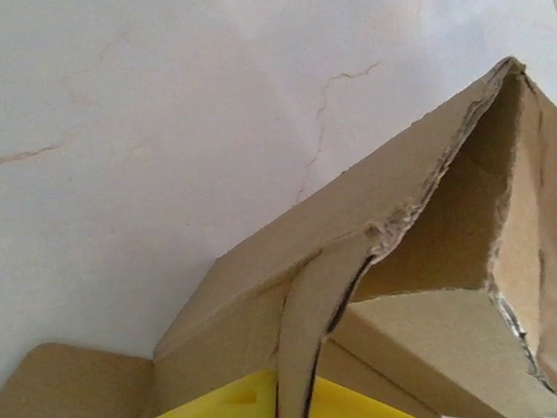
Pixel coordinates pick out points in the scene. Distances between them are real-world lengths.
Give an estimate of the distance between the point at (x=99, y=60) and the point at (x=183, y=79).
about 4.0 centimeters
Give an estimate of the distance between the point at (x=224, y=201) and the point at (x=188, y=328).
about 7.7 centimeters
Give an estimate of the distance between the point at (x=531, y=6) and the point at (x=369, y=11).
about 33.2 centimeters
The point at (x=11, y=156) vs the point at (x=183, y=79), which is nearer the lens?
the point at (x=11, y=156)
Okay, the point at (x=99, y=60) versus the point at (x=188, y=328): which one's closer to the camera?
the point at (x=188, y=328)
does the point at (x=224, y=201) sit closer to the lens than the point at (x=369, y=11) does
yes
